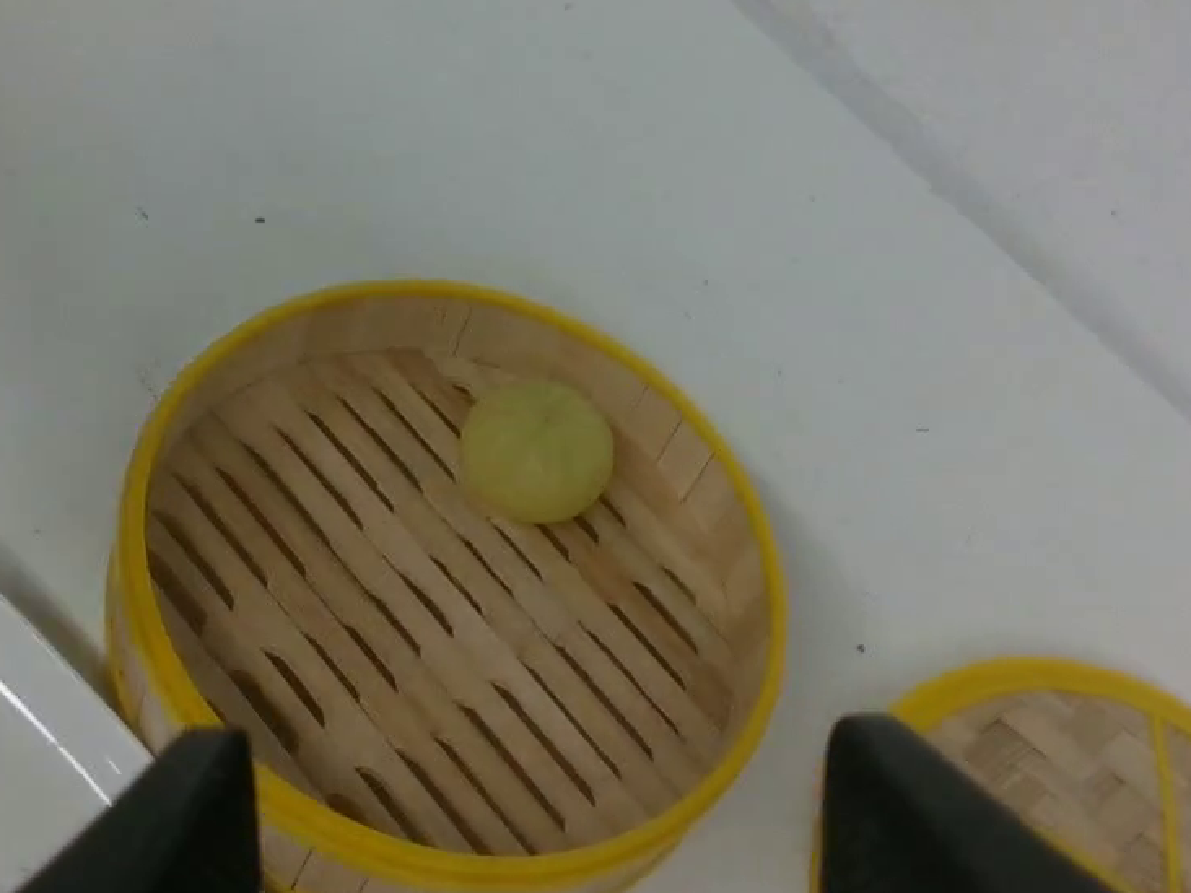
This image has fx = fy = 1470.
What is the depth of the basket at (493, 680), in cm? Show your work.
True size ≈ 22.5 cm
Edge pixels: (224, 339), (657, 859)
Size in pixels = √((657 − 224)² + (859 − 339)²) = 677 px
Distance from the camera = focal length × true size / size in pixels = 1470 × 22.5 / 677 = 48.9 cm
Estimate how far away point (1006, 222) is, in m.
0.751
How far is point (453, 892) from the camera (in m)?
0.422
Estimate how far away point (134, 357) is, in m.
0.572
